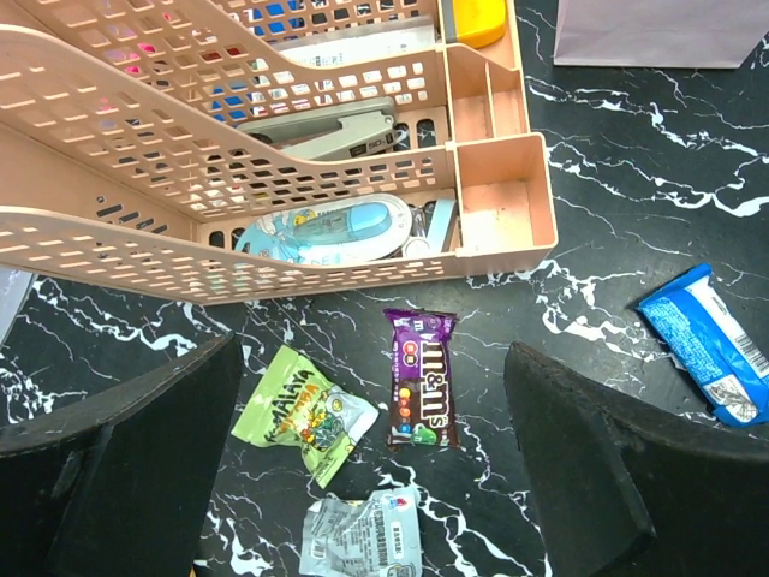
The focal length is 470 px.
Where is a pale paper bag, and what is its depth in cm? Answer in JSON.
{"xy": [598, 33], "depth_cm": 37.7}
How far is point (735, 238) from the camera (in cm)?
37.7
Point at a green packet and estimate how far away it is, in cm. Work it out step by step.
Position in the image: (294, 409)
Endpoints: (256, 388), (354, 445)
Size in the image = sqrt((354 - 256)**2 + (445 - 388)**2) = 113 px
Real size ~ 10.0 cm
Depth = focal length * real size / size in the image = 470 * 10.0 / 113 = 41.6 cm
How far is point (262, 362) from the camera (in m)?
0.44
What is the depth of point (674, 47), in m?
0.38
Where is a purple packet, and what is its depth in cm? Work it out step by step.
Position in the image: (421, 402)
Endpoints: (420, 311), (422, 443)
Size in the image = sqrt((422 - 420)**2 + (443 - 311)**2) = 132 px
Real size ~ 10.9 cm
Depth = focal length * real size / size in the image = 470 * 10.9 / 132 = 38.8 cm
